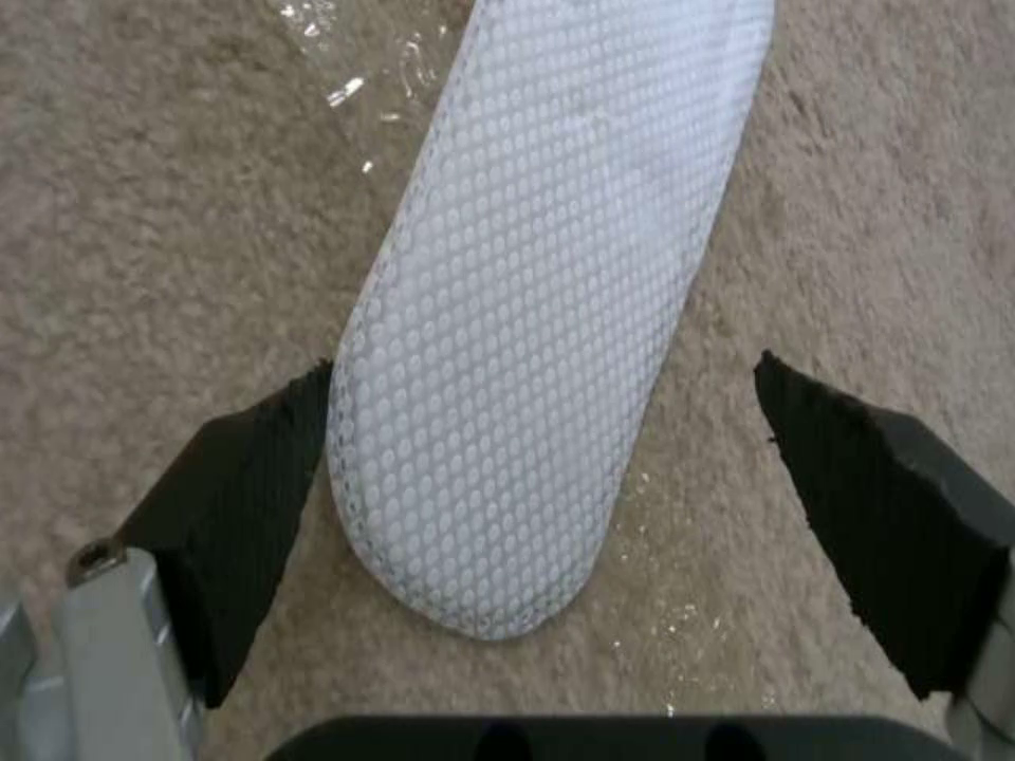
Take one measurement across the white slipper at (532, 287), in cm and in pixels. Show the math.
Actual span ~ 8.5 cm
Edges: (386, 236), (672, 336)
Apparent span = sqrt((672 - 386)**2 + (336 - 236)**2) = 303 px
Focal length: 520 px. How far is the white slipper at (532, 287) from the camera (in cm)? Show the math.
Depth = focal length * actual span / apparent span = 520 * 8.5 / 303 = 14.6 cm
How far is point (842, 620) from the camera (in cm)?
18.6
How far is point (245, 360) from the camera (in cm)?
11.1
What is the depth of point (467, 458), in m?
0.123
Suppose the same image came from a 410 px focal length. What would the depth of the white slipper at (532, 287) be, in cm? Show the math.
Depth = focal length * actual span / apparent span = 410 * 8.5 / 303 = 11.5 cm
